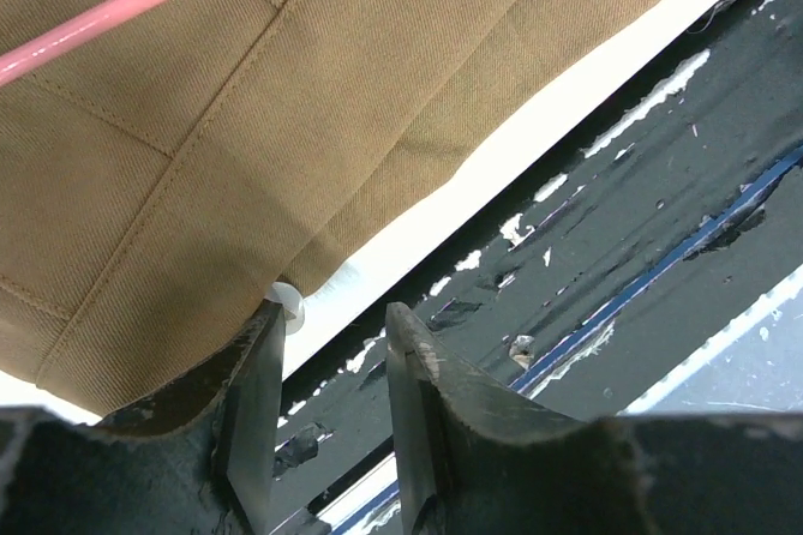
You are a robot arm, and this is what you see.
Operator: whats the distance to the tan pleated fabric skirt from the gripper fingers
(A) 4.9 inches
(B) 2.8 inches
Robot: (B)
